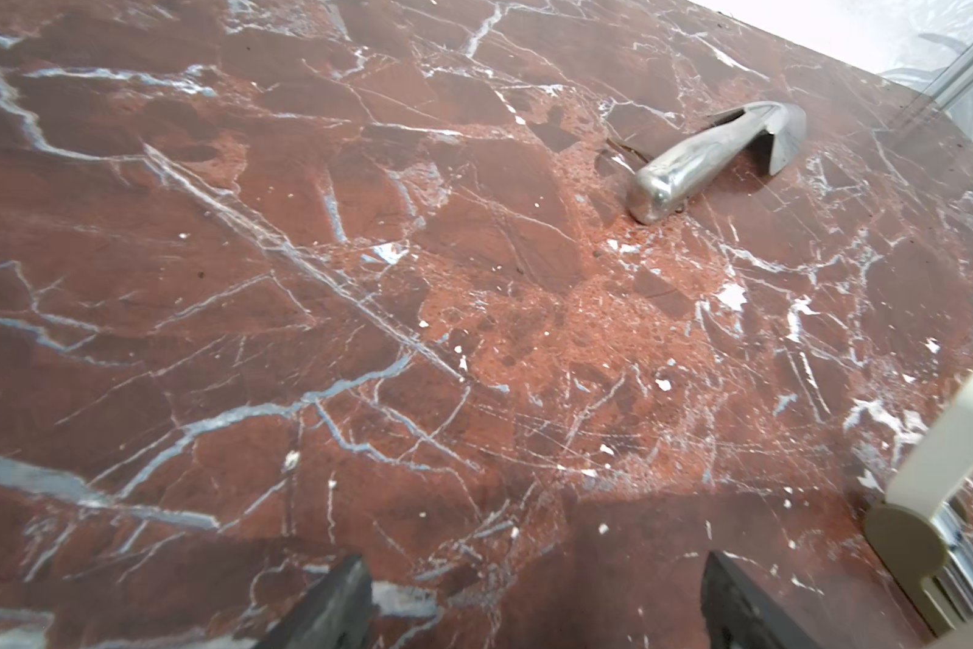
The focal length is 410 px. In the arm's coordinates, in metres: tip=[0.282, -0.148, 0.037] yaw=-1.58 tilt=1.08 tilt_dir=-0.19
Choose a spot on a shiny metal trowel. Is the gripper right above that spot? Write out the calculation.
Shiny metal trowel: pixel (685, 167)
Going straight down, the gripper lands at: (497, 591)
Offset right in the picture ≈ 0.082 m
Offset up in the picture ≈ 0.175 m
Picture right, in the arm's axes = (cos(yaw), sin(yaw)) = (cos(-1.58), sin(-1.58)) = (-0.009, -1.000)
Picture up, in the arm's axes = (-sin(yaw), cos(yaw)) = (1.000, -0.009)
Move = offset right * picture right + offset up * picture up = 0.082 * (-0.009, -1.000) + 0.175 * (1.000, -0.009) = (0.174, -0.084) m
Target = tip + move = (0.282, -0.148) + (0.174, -0.084) = (0.456, -0.232) m
Distance to move = sqrt(0.174^2 + (-0.084)^2) = 0.193 m
Lined up (within 0.02 m)? 0.193 >= 0.02, so no
